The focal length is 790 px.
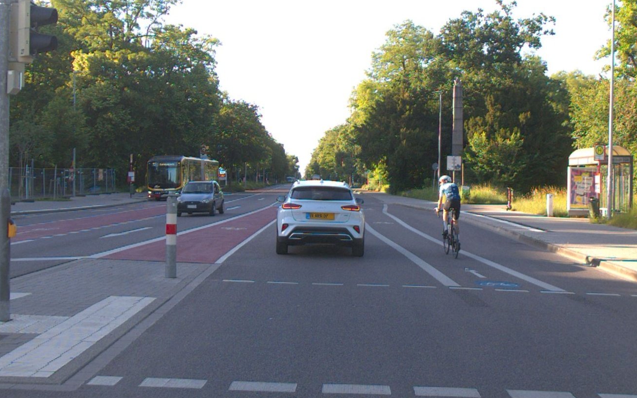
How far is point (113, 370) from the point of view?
254 inches

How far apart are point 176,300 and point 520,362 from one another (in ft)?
15.6

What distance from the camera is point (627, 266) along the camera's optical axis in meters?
14.4

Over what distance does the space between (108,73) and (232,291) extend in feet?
213

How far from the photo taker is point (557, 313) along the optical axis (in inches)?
376

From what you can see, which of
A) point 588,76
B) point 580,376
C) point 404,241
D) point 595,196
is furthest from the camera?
point 588,76

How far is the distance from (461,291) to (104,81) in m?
66.9

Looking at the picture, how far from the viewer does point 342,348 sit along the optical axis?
7.37 metres

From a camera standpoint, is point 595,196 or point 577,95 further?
point 577,95

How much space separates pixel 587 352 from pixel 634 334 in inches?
53.8

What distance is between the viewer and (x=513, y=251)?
1856 cm

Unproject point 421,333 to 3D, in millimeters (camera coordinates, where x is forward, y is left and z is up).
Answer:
(8134, -1059, -1309)

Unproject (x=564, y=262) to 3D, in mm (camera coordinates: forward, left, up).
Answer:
(16208, -5056, -1248)

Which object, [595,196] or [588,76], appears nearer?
[595,196]

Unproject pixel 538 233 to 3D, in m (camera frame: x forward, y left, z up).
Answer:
(23.26, -6.51, -0.97)

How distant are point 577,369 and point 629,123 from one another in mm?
45672

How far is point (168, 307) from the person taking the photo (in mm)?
9585

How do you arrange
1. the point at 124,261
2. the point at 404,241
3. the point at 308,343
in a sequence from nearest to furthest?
the point at 308,343
the point at 124,261
the point at 404,241

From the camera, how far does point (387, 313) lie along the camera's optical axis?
362 inches

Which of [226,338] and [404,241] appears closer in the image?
[226,338]

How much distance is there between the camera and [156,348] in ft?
23.7

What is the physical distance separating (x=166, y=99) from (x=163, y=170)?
19.0 metres

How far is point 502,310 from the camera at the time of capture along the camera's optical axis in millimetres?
9782
